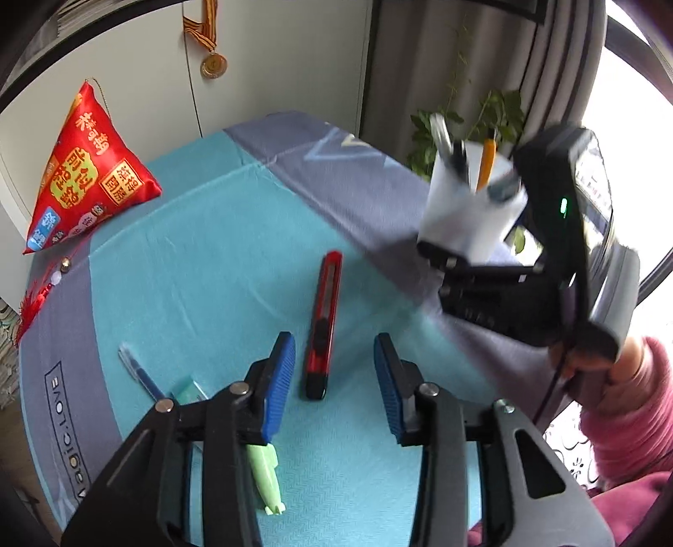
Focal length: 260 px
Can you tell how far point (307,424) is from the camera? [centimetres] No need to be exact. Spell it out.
Fourteen centimetres.
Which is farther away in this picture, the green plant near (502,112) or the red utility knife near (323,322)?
The green plant.
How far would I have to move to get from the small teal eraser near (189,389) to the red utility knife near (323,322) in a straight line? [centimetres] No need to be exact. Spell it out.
Ten centimetres.
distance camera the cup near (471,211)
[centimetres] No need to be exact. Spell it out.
Fifteen centimetres.
